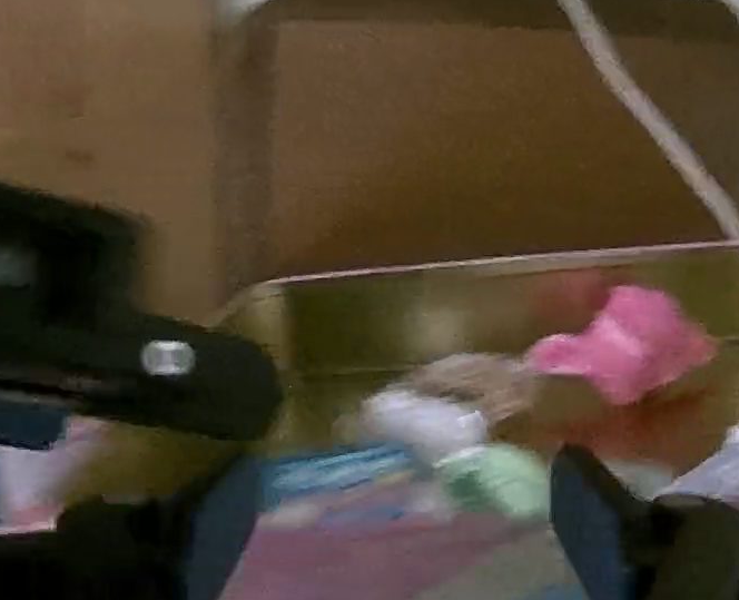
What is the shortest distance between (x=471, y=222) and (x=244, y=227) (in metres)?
0.146

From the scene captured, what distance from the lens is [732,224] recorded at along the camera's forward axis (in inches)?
17.89

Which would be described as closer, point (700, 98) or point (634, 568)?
point (634, 568)

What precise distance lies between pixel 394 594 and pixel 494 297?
12.06 inches

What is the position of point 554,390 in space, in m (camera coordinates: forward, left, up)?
(0.428, -0.096, -0.047)

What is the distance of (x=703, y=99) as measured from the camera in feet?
1.620

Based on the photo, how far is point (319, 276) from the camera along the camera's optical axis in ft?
1.627

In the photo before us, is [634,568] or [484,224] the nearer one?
[634,568]

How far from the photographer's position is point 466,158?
0.507 metres

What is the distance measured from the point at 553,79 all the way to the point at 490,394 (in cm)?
21.3

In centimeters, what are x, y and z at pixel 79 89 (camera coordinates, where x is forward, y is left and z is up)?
(52.4, 19.5, 13.9)

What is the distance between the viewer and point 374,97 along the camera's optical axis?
0.507 m

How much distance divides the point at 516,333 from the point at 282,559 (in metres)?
0.312

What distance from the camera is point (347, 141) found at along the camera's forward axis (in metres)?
0.513

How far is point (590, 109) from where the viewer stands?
1.627ft

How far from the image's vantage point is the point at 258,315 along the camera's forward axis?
1.540 feet

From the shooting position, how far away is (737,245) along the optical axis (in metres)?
0.453

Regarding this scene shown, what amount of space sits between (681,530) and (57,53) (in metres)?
0.531

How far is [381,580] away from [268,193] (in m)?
0.361

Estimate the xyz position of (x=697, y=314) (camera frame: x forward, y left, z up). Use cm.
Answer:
(46.7, -19.3, -0.9)
